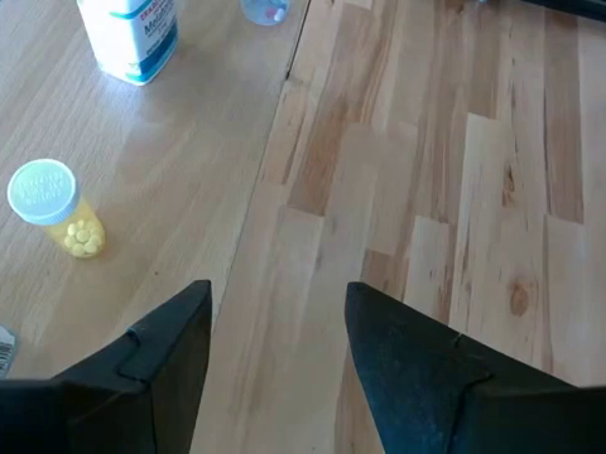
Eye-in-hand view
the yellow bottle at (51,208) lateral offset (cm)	left by 9
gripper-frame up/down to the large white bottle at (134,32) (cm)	up by 8
